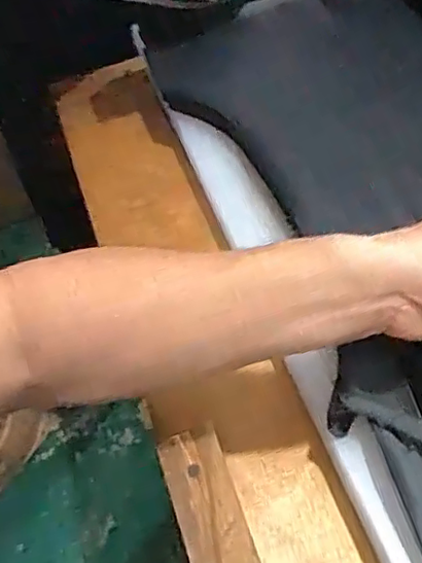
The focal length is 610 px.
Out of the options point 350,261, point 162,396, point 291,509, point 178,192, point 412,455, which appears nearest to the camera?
point 350,261

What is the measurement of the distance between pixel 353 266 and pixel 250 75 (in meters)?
0.50

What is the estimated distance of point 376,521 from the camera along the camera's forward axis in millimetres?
397

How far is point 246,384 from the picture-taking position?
49.8 cm

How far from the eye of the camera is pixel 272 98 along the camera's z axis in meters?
0.78

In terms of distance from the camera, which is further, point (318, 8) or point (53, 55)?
point (53, 55)

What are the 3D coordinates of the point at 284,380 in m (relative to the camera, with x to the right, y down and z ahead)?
(0.058, 0.073, 0.493)

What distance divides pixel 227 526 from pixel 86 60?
0.56 m

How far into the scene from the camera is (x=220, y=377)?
0.50 m

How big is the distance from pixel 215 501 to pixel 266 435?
103 mm

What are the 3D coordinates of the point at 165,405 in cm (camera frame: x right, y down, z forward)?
(-3.3, 9.0, 50.5)

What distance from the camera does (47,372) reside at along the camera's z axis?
1.139ft

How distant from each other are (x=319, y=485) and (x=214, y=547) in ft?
0.29

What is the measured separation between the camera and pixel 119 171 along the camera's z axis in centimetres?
62.8

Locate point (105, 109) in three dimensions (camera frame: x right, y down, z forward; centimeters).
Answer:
(-11.6, -19.0, 66.1)

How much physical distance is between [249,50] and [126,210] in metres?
0.27

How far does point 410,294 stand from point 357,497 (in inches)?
5.79

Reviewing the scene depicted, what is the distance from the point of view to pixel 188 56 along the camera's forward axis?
2.369ft

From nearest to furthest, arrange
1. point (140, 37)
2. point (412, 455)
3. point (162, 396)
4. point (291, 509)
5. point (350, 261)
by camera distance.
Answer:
point (350, 261) → point (412, 455) → point (291, 509) → point (162, 396) → point (140, 37)

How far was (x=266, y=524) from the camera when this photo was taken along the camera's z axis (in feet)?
1.44

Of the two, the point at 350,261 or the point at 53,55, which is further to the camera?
the point at 53,55

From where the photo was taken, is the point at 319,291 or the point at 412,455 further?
the point at 412,455

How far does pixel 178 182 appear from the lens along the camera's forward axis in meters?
0.61
